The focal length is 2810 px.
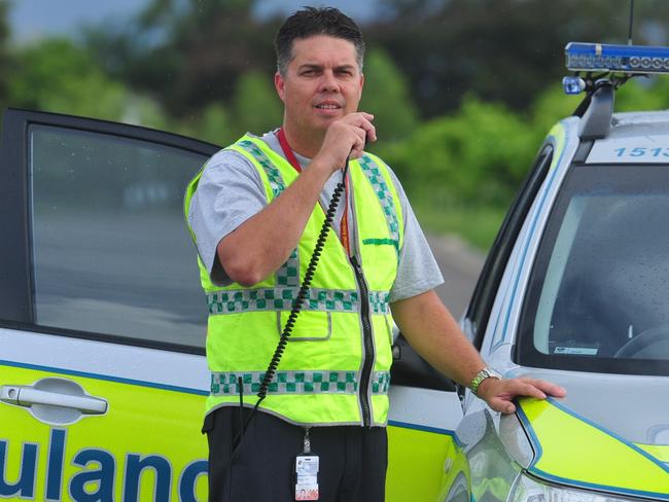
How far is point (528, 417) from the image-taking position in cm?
559

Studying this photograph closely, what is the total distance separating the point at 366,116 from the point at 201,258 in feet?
1.40

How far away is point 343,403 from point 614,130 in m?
2.10

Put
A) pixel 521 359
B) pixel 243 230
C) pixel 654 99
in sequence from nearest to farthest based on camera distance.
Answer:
pixel 243 230
pixel 521 359
pixel 654 99

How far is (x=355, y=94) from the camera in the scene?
18.5 ft

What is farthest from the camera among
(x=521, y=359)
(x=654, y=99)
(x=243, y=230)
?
(x=654, y=99)

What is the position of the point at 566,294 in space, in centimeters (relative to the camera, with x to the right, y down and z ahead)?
(55, 10, 661)

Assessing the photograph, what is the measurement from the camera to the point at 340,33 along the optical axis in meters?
5.70

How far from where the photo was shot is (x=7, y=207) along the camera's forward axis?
6.89 meters

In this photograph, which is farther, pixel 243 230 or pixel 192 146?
pixel 192 146

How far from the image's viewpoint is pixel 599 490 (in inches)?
197

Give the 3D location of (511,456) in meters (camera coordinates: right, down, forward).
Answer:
(0.34, 0.39, 5.36)

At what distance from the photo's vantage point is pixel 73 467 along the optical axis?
6621mm

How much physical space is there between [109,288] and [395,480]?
3.55 feet

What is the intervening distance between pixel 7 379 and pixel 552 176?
1520 mm

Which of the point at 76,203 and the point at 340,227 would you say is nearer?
the point at 340,227

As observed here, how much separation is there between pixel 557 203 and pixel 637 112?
49.3 inches

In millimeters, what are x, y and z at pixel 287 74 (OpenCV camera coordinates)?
(-95, -358, 5707)

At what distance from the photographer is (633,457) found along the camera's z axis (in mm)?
5113

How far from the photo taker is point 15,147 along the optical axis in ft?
22.9

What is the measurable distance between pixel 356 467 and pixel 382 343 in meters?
0.26

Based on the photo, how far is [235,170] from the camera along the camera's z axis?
5.54 meters

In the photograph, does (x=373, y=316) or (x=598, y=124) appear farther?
(x=598, y=124)
